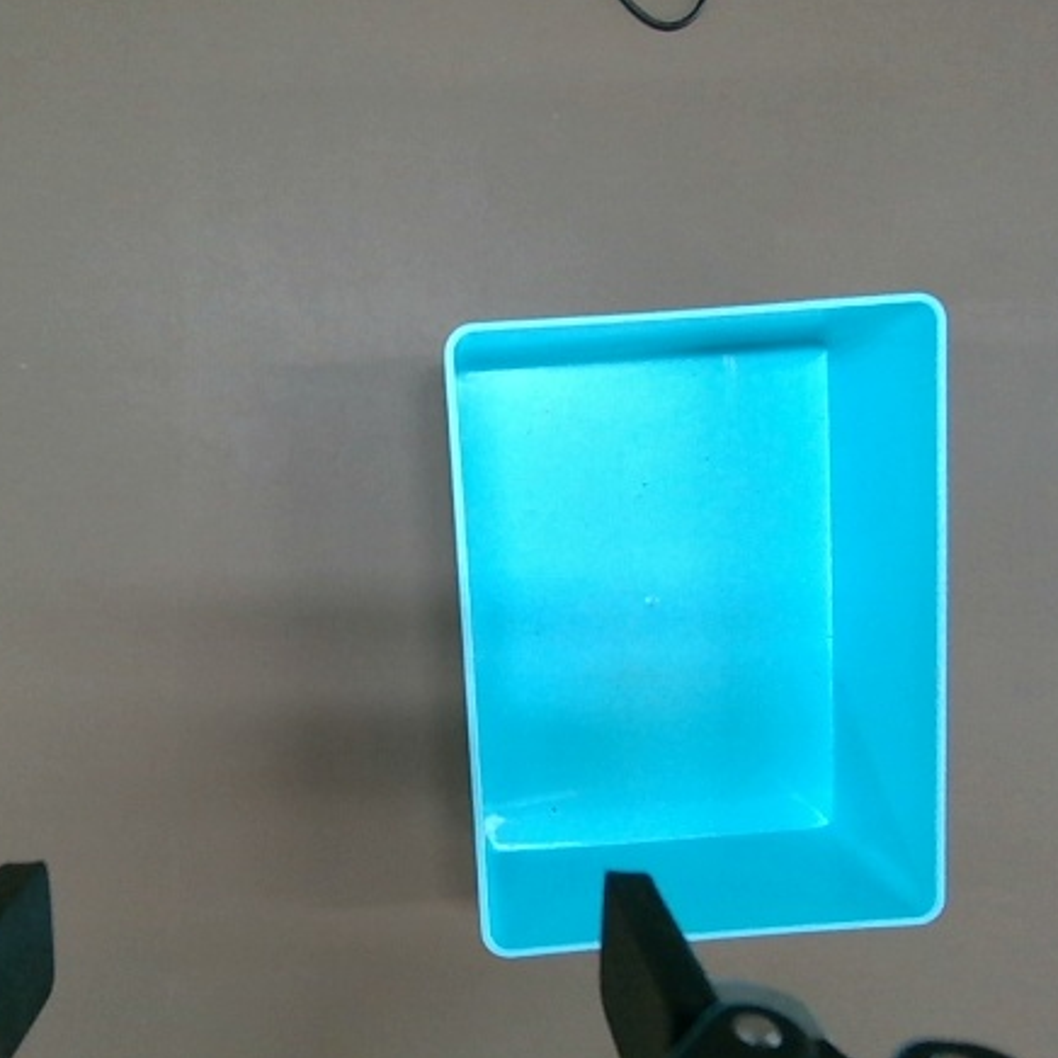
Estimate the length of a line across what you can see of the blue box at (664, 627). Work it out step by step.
Physical size ≈ 25.2 cm
Edge pixels: (465, 640), (945, 610)
Size in pixels = sqrt((945 - 465)^2 + (640 - 610)^2) = 481 px
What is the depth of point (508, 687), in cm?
56.3
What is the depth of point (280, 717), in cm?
56.5
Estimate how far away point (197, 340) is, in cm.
53.9
